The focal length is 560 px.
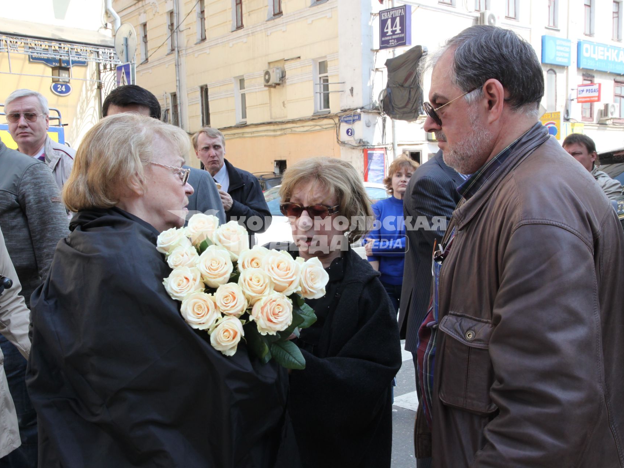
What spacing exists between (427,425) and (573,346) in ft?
2.65

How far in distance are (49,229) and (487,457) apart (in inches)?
94.1

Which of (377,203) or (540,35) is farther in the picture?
(540,35)

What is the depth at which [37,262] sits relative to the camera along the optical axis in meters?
2.92

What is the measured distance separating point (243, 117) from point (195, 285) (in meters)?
21.1

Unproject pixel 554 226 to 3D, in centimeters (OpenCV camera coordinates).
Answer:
(60, -2, 139)

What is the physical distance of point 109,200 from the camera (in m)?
1.86

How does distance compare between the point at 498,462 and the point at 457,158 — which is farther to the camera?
the point at 457,158

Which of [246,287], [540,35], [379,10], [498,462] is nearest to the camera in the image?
[498,462]

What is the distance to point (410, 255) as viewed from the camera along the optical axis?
3.90 metres

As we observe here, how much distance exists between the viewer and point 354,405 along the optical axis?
6.82ft

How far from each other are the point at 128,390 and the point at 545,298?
114 centimetres

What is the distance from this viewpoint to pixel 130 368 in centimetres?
157

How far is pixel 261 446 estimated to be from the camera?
1756mm

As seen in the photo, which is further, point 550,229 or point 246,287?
point 246,287

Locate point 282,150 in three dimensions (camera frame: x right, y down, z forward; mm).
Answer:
(-1074, -3028, 20161)

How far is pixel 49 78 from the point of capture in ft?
38.2

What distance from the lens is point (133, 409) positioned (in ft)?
5.11

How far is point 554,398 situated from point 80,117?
41.2ft

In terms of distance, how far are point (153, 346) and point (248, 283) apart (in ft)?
1.06

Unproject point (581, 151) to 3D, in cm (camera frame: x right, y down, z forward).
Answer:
(276, -85, 573)

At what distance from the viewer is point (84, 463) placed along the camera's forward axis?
5.28 ft

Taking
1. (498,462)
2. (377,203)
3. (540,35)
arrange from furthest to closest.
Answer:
(540,35) > (377,203) > (498,462)
